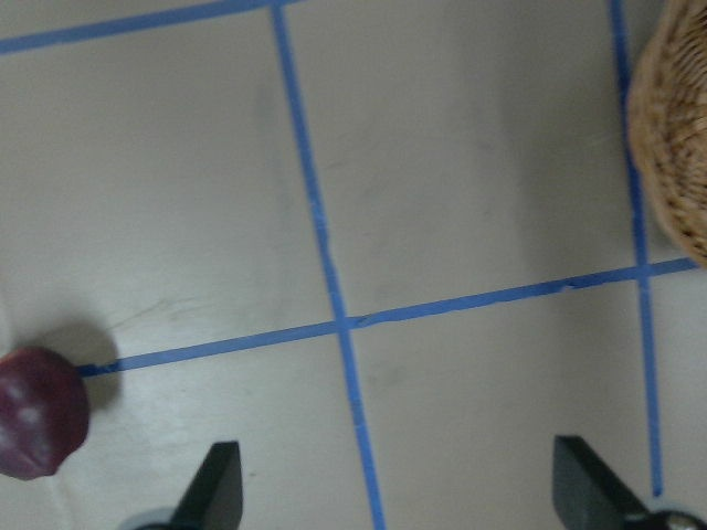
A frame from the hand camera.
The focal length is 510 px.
Side offset from my fingertips to the apple? In inches, please.
=> To line the gripper up with the apple, it needs to move 8.7 in left.
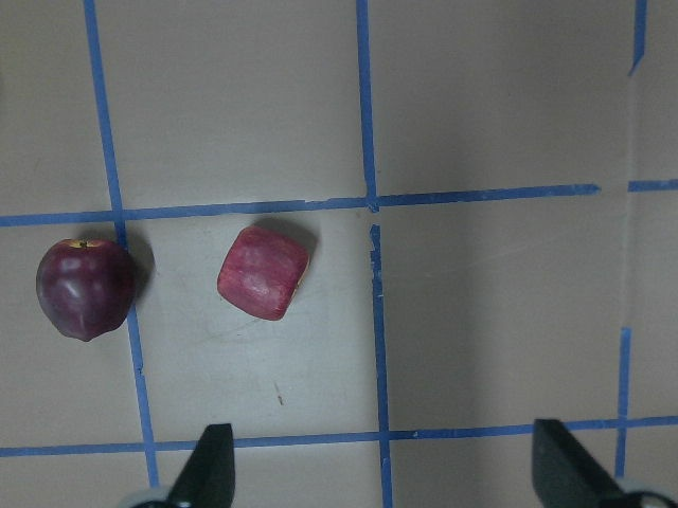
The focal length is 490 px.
Side offset from my fingertips to the apple at (86, 275)? In inches, please.
=> To line the gripper up with the apple at (86, 275), it needs to move 9.0 in left.
